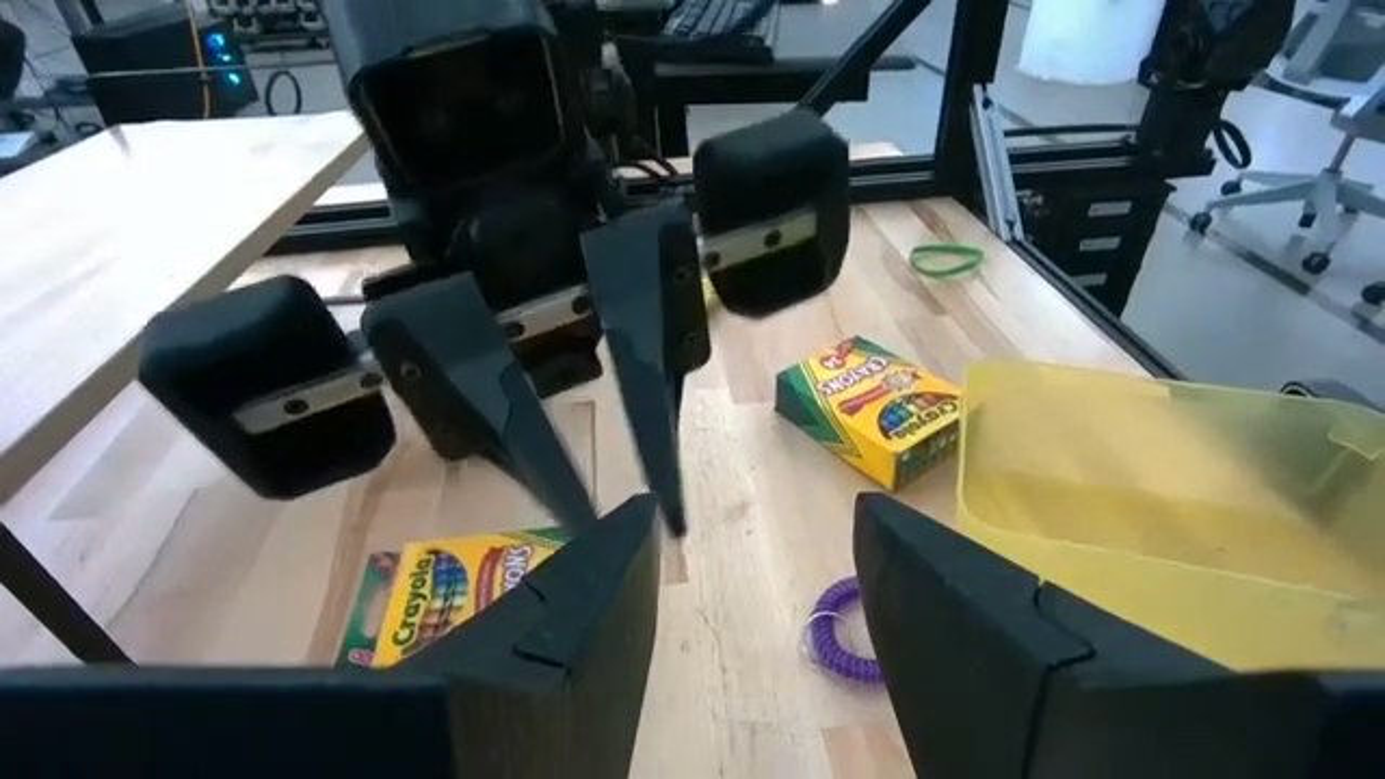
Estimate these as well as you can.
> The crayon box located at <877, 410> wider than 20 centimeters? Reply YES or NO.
NO
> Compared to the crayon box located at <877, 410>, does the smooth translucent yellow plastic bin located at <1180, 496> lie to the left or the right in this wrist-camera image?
right
